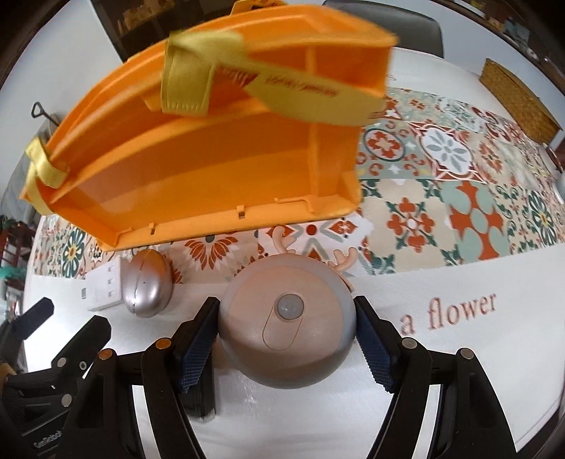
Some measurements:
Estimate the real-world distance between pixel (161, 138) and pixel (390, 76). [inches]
Pixel (390, 76) lies at a distance from pixel (161, 138) of about 15.9 in.
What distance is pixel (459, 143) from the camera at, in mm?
Along the camera's viewing axis, pixel (459, 143) is 202 mm out.
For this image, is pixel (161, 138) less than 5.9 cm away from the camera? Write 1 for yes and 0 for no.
0
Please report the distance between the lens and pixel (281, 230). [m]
The distance between the lens and pixel (281, 230) is 0.187 m.
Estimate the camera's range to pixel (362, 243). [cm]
From where the picture was taken, pixel (362, 243) is about 17.3 cm away.
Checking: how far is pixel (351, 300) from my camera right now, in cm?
Seen from the camera, pixel (351, 300) lies at a depth of 10.2 cm.
